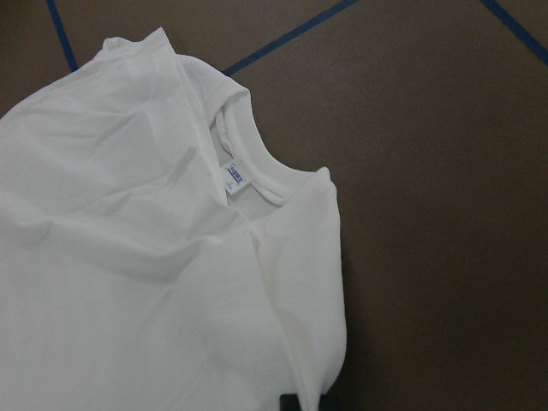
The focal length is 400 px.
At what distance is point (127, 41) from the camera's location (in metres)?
0.442

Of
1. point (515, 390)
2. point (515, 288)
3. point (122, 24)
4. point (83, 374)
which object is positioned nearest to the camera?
point (515, 390)

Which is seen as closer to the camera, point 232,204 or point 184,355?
point 184,355

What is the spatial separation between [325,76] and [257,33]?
95mm

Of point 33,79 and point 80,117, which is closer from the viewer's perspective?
point 80,117

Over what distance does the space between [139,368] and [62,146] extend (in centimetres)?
22.9

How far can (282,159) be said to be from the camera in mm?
360

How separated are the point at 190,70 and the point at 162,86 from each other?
33 millimetres

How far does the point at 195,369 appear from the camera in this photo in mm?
300

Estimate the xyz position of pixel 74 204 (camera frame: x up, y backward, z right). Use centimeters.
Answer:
(0.0, -37.3, -19.0)

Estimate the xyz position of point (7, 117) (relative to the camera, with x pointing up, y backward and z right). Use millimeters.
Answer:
(95, -431, -292)

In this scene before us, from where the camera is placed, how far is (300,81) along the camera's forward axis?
0.383m

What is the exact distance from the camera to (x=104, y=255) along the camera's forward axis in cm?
35.0

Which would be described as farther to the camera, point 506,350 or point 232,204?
point 232,204

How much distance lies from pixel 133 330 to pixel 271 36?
1.024 feet

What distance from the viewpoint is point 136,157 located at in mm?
372

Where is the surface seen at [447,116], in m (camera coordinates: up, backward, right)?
(0.075, -0.338, 0.147)

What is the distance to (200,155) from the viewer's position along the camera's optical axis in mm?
353

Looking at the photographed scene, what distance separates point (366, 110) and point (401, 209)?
3.84 inches

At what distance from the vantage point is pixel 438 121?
1.110ft

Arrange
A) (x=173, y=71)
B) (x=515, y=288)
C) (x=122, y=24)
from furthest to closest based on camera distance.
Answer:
(x=122, y=24) → (x=173, y=71) → (x=515, y=288)

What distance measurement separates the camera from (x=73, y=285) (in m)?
0.353

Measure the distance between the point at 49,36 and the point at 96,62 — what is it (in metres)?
0.115
